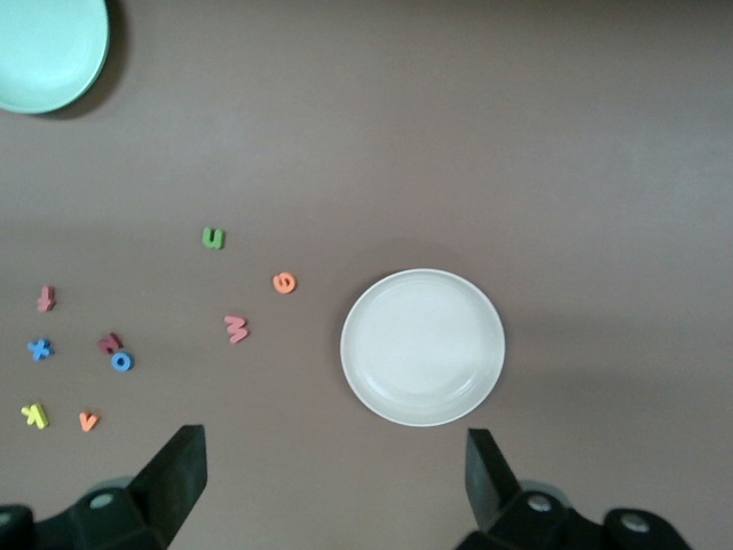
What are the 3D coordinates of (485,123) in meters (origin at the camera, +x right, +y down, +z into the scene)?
(0.136, -0.181, 0.521)

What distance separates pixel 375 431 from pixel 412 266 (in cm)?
22.3

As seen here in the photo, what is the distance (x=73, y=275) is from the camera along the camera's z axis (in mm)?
573

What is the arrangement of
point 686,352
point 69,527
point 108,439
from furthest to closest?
point 108,439 → point 686,352 → point 69,527

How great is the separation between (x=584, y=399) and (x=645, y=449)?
106 millimetres

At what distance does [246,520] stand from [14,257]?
46.9 cm

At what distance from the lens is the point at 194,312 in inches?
22.49

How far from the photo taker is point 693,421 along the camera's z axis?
1.829ft

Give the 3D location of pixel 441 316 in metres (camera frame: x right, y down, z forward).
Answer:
(0.089, 0.050, 0.550)

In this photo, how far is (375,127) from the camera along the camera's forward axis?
0.527 m

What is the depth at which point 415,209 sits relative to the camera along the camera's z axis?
0.539 metres

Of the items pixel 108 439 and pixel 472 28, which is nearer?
pixel 472 28

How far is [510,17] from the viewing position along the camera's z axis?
503 mm

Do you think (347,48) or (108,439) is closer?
(347,48)

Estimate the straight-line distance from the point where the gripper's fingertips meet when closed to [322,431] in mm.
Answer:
449

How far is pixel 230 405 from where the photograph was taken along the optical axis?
0.587 m

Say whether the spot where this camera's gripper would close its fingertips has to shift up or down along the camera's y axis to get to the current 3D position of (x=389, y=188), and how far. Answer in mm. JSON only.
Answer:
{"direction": "up", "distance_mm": 167}

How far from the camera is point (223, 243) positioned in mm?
556

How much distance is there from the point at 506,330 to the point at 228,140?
16.36 inches

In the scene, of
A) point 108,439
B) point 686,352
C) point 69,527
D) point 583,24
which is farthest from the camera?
point 108,439

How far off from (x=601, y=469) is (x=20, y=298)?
0.797 meters

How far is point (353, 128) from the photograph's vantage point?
1.736ft

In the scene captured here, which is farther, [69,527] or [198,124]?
[198,124]

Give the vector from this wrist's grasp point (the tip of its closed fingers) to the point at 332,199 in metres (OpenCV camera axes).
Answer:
(-0.034, -0.154, 0.378)

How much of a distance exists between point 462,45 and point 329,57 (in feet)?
0.509

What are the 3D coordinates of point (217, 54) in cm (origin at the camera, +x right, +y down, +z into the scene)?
(-18.2, -26.6, 52.5)

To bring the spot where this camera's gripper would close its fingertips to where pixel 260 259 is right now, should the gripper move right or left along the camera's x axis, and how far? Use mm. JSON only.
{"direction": "left", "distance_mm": 126}
